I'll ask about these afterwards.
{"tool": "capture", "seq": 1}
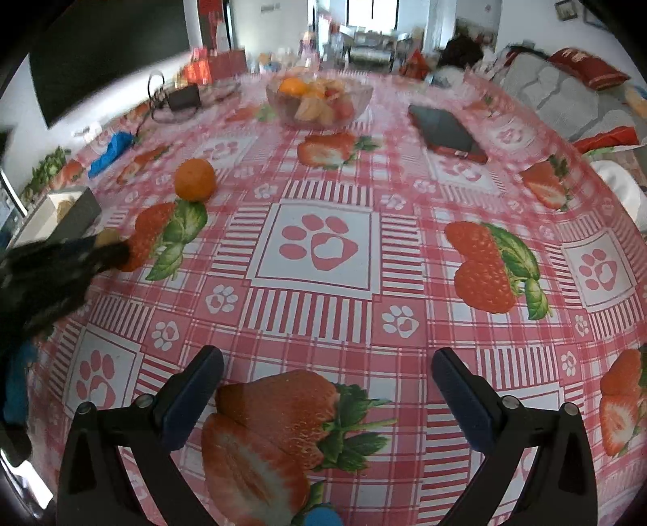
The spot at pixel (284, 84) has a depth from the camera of 234 millimeters.
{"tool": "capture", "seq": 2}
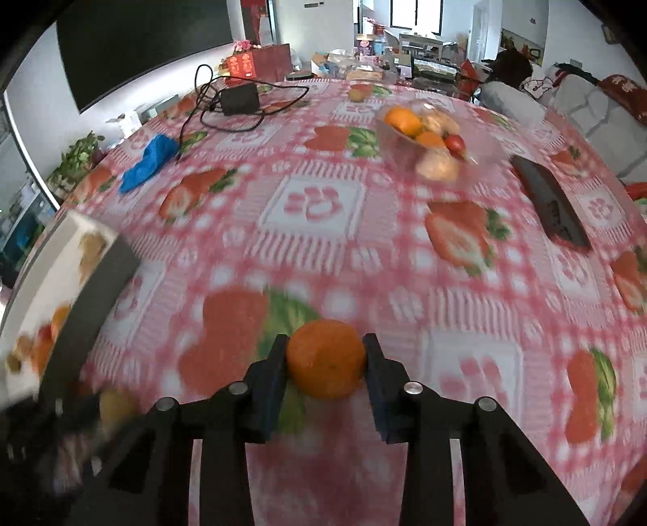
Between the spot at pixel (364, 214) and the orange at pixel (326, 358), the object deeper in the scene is the spot at pixel (364, 214).
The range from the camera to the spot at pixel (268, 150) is 247 millimeters.
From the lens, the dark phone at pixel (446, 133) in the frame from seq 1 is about 239 millimeters away.
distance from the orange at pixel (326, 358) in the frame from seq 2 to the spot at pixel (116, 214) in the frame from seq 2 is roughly 301 millimeters
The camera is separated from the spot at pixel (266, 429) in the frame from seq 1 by 93 millimeters.
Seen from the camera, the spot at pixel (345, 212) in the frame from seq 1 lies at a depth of 166 millimeters.
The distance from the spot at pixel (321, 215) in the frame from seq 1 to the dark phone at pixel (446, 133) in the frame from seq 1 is 211 millimeters.
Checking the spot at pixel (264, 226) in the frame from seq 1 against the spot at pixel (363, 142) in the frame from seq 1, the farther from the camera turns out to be the spot at pixel (363, 142) in the frame from seq 1.
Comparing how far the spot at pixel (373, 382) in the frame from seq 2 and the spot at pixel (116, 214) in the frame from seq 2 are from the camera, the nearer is the spot at pixel (373, 382) in the frame from seq 2.
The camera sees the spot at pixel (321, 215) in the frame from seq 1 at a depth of 165 millimeters.
